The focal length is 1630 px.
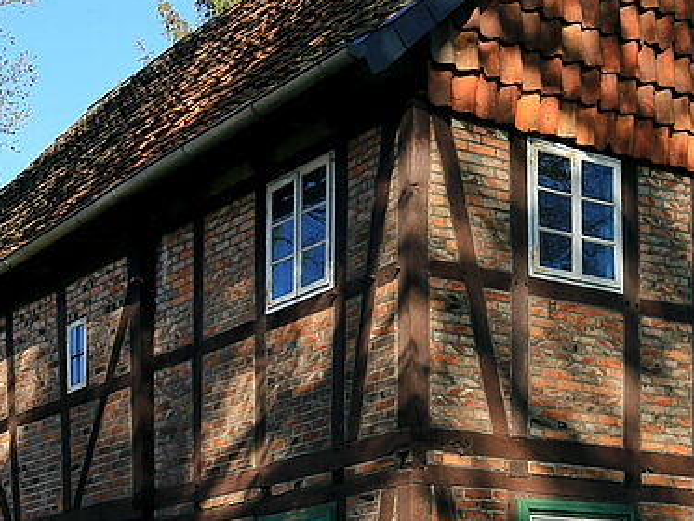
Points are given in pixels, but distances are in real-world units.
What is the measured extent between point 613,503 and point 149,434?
4690mm

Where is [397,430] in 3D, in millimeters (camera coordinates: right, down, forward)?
(339, 1150, 10975)

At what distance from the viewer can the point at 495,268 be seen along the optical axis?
37.9 feet

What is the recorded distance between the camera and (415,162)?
11.3 m

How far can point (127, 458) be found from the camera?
581 inches

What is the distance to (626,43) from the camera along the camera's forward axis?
12.5 metres

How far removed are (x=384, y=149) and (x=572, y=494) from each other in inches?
111

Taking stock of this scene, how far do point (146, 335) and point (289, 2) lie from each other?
4.58 m

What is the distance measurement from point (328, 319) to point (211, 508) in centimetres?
226

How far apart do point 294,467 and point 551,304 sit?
2.28 m

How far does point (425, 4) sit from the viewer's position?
36.3 feet

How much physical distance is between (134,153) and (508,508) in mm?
6553

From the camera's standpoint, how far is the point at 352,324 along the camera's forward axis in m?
11.8

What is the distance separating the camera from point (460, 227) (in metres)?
11.4

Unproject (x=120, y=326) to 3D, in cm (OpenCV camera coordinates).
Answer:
(-209, 62, 1527)

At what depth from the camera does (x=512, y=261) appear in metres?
11.6

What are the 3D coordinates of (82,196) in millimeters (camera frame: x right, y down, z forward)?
(-2576, -623, 16266)

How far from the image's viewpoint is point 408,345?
11.0 m
